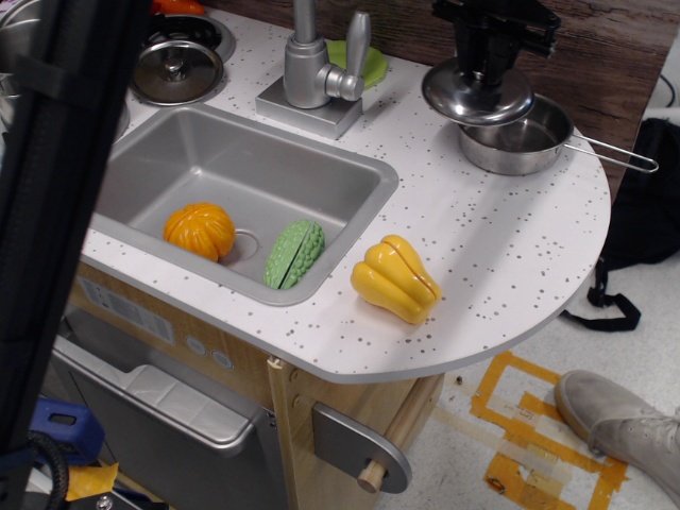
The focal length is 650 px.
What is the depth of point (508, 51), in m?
0.485
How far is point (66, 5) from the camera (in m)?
0.171
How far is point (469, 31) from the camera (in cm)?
49.5
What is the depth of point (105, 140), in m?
0.188
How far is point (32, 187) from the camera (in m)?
0.176
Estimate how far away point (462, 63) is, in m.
0.524
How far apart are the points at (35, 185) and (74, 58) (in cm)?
3.6
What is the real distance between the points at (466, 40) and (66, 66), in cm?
39.1
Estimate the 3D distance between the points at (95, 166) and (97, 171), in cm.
0.2
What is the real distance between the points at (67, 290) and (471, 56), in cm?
41.3
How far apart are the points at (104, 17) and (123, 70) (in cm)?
1.6
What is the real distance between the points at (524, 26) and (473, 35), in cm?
4.1
